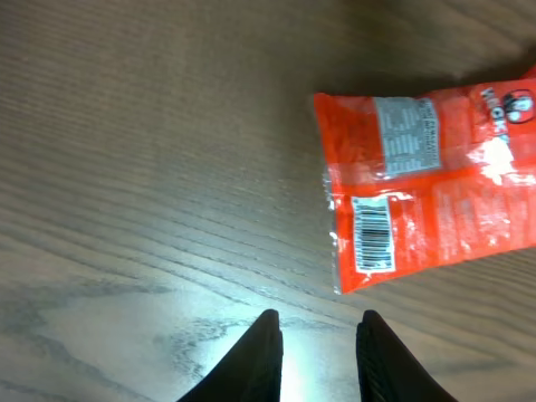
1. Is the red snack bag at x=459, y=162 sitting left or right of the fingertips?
right
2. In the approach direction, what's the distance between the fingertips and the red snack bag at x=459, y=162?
10.9 cm
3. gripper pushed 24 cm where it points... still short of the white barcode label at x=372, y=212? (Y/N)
N
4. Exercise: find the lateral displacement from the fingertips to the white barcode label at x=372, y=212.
right by 3.0 cm
